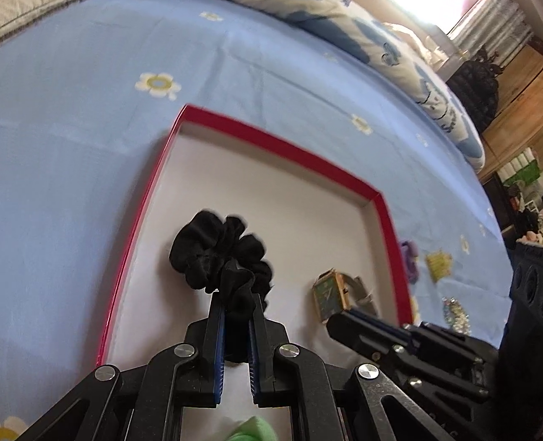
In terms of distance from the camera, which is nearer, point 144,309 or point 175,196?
point 144,309

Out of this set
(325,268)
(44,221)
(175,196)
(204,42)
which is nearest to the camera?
(44,221)

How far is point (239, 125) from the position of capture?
7.95 inches

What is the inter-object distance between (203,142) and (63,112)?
0.125m

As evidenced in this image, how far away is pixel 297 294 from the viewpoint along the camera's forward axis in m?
0.171

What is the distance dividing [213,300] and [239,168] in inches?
4.93

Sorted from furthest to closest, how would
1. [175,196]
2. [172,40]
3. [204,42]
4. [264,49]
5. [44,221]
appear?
1. [264,49]
2. [204,42]
3. [172,40]
4. [175,196]
5. [44,221]

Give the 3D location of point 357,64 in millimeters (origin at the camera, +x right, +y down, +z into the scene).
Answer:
(274, -468, 650)

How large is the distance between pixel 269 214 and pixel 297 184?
0.051 metres

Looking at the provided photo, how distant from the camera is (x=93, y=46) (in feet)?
0.658

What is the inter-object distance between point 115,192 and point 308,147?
0.203 m

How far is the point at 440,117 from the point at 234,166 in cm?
99.7

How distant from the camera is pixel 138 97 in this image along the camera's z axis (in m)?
0.192

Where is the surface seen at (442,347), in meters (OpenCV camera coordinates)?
(0.108, 0.073, 0.118)

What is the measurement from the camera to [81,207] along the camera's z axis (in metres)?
0.124

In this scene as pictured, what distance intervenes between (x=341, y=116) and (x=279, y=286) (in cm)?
30.7

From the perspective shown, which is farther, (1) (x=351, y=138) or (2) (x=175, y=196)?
(1) (x=351, y=138)

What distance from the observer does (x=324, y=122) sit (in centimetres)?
33.0

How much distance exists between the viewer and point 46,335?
0.080 metres

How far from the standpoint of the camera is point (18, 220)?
0.097 m

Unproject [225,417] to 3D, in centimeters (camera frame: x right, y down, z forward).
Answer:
(-2.0, 10.3, 10.6)

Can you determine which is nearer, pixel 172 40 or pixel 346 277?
pixel 346 277

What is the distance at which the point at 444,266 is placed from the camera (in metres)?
0.288
